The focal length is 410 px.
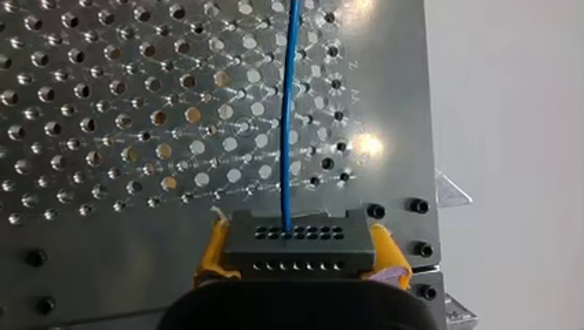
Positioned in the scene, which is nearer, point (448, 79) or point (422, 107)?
point (422, 107)

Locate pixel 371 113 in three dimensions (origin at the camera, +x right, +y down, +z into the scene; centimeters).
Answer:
(5.0, -4.1, 26.7)

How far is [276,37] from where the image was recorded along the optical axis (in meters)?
0.253

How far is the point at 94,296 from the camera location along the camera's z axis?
25.7 centimetres

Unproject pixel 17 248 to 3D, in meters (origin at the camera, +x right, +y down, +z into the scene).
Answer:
(-0.165, 0.043, 0.248)

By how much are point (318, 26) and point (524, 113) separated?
0.551ft

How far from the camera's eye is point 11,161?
0.795 feet

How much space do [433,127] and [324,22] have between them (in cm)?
10.9

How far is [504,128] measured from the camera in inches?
12.04

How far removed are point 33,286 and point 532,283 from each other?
0.357 metres

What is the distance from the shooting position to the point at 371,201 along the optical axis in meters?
0.274

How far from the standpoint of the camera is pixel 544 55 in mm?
301

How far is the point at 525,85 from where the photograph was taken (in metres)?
0.302

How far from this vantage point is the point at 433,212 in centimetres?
28.0

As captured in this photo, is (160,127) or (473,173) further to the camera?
(473,173)

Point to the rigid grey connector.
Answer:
[296, 238]

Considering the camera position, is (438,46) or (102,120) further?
(438,46)

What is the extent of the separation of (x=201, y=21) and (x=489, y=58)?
199 mm
